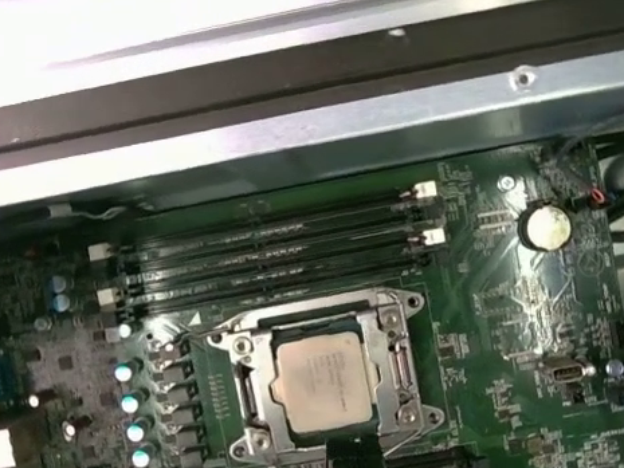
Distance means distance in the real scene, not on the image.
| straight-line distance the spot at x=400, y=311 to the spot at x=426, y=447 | 7 cm |
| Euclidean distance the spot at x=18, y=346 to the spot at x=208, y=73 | 22 cm |
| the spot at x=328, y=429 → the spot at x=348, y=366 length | 3 cm |
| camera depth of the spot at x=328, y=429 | 24 cm |
